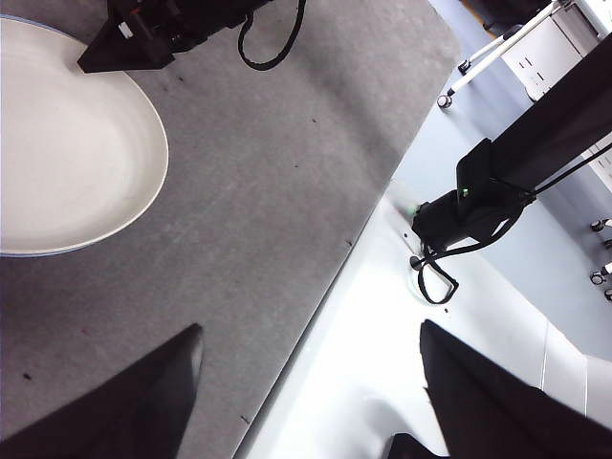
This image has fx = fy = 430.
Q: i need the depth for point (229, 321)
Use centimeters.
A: 37.5 centimeters
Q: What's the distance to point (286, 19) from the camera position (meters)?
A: 0.584 meters
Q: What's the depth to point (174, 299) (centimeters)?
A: 35.5 centimeters
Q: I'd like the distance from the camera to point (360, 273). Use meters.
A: 0.486 meters
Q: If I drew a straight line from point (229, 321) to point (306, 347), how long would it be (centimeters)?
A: 8.1 centimeters
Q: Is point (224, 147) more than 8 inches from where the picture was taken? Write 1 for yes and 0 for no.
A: 1
